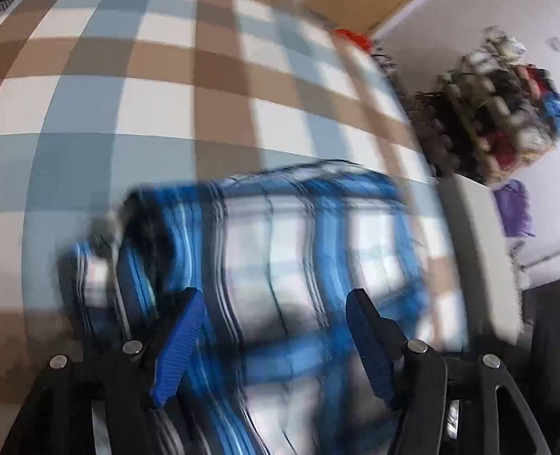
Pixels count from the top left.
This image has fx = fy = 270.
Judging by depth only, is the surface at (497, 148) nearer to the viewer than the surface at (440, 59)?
yep
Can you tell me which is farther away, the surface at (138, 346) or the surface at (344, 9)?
the surface at (344, 9)
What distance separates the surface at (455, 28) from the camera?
1.26m
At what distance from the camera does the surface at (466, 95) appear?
1.17m
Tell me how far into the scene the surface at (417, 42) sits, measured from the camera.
1.56m
